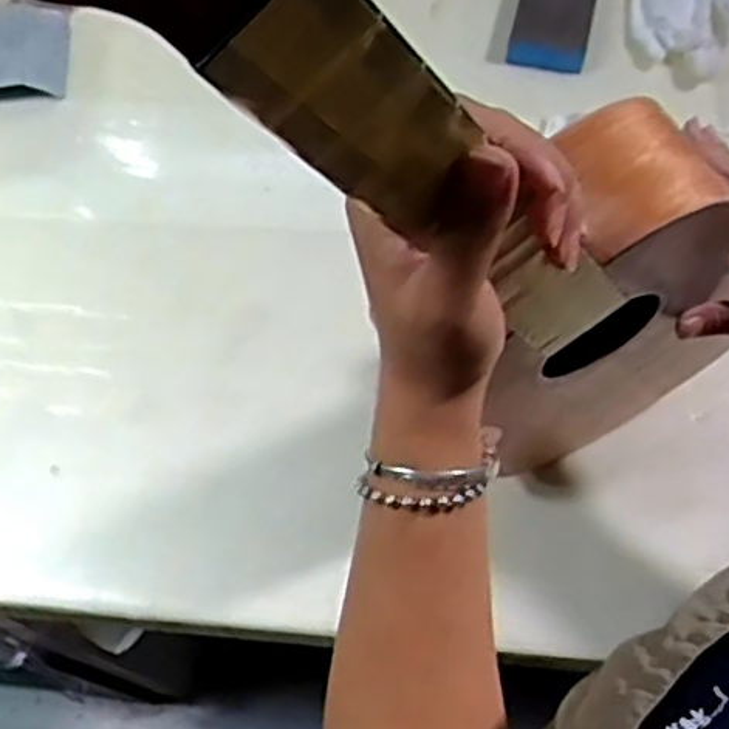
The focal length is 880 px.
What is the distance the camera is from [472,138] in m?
0.244

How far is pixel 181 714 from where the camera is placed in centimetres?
123.2

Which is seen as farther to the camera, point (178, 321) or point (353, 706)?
point (178, 321)

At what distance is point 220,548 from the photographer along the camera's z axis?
2.080 feet

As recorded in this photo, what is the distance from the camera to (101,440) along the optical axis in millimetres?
661

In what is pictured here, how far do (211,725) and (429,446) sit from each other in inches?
41.34

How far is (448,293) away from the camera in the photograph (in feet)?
0.876

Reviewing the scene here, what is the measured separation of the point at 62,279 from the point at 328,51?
588 mm

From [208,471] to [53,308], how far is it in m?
0.201

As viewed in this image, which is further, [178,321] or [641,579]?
[178,321]

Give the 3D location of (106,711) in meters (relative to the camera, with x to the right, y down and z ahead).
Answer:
(-0.376, 0.504, 1.261)

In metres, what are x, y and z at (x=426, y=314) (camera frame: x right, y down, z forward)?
(0.019, -0.015, 0.277)

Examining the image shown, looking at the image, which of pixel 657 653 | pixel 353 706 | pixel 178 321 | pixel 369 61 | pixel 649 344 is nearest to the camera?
pixel 369 61

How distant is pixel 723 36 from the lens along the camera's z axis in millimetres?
746

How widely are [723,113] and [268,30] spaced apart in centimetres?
64.7

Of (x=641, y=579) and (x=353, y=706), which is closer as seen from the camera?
(x=353, y=706)

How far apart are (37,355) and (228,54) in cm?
58.6

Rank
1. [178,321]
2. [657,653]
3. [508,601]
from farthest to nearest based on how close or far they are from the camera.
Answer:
[178,321]
[508,601]
[657,653]

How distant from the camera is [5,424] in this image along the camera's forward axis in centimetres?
67.2

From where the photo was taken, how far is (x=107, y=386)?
675 mm

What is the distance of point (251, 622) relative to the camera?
609 millimetres

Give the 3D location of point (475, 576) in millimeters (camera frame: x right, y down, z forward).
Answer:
(42, 81, 334)

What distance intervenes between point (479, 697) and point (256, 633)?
0.296 metres
